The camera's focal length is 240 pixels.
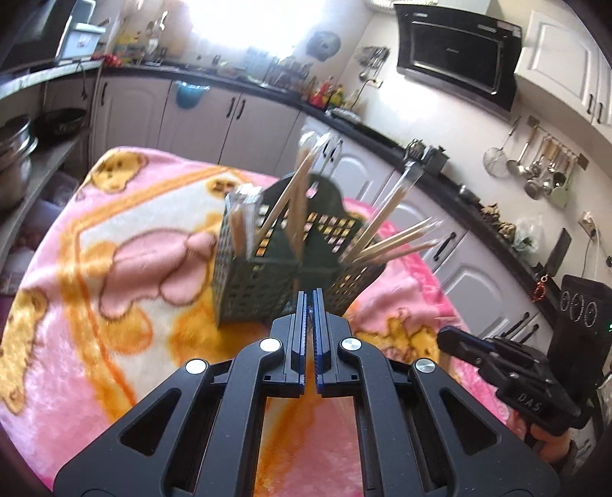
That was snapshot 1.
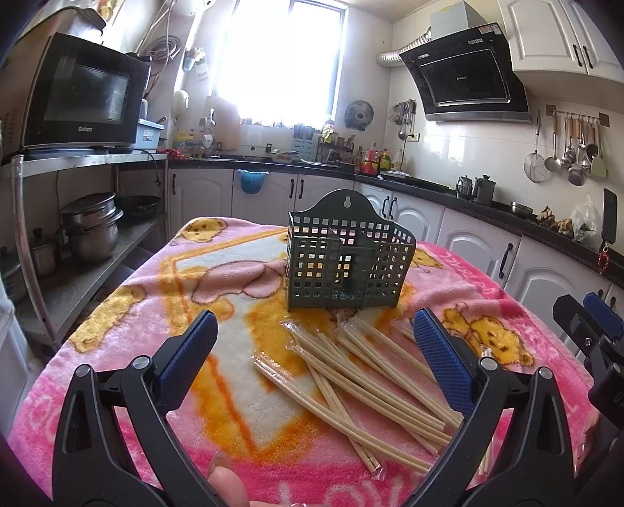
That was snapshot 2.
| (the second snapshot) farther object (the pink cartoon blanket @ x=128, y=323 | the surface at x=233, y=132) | the surface at x=233, y=132 |
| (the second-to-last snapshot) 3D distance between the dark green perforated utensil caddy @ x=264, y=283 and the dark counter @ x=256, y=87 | 135.3 cm |
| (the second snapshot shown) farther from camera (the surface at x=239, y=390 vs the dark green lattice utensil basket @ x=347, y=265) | the dark green lattice utensil basket @ x=347, y=265 |
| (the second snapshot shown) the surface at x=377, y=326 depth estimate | 30.7 cm |
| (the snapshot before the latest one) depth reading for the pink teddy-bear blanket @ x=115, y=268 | 20.8 cm |
